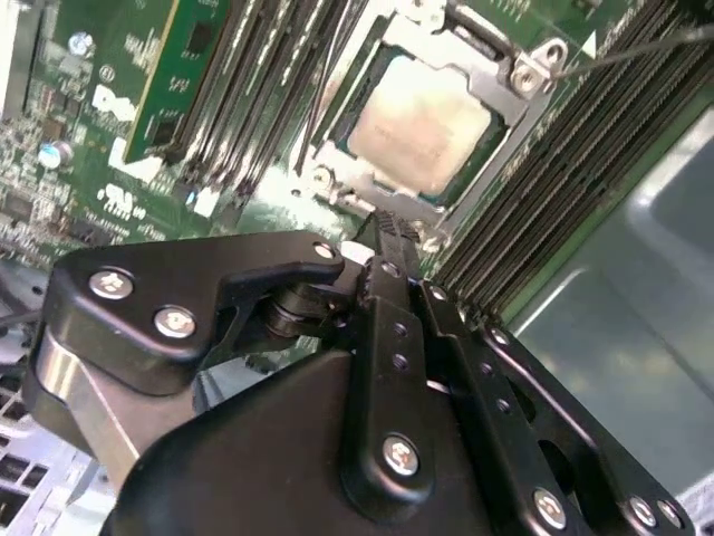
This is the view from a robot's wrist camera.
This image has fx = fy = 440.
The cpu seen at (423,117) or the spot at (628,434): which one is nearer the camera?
Weighing the cpu seen at (423,117) against the spot at (628,434) for camera distance, the nearer is the spot at (628,434).

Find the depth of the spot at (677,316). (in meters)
Measured from the camera, the spot at (677,316) is 0.141 m away.

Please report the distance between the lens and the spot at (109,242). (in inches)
Looking through the camera, the spot at (109,242) is about 7.8 in away.

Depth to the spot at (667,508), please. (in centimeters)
In camera coordinates, the spot at (667,508) has a depth of 8.3 cm.

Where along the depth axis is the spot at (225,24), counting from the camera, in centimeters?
Along the camera's viewing axis, the spot at (225,24) is 15.0 cm out.

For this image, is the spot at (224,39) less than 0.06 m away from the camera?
nope

